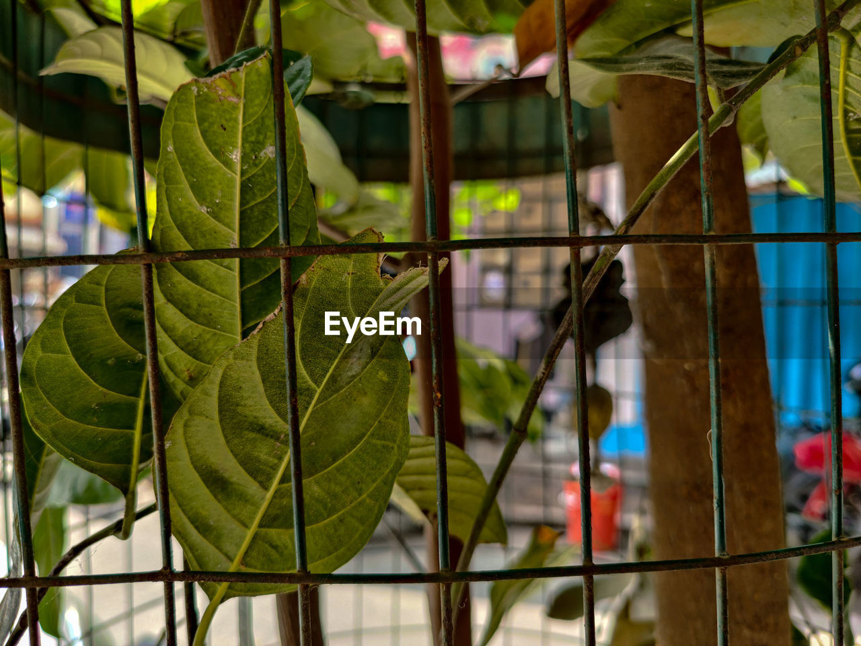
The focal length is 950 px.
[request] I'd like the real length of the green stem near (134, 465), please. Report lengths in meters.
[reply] 0.070 meters
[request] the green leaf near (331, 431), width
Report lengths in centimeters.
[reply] 8.3 centimeters
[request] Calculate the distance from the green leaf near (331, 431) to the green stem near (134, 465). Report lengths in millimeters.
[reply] 93 millimeters
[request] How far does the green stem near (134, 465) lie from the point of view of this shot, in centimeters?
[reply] 39.3 centimeters
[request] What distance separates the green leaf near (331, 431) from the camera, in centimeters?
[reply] 36.0 centimeters
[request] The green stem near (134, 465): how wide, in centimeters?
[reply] 0.4 centimeters
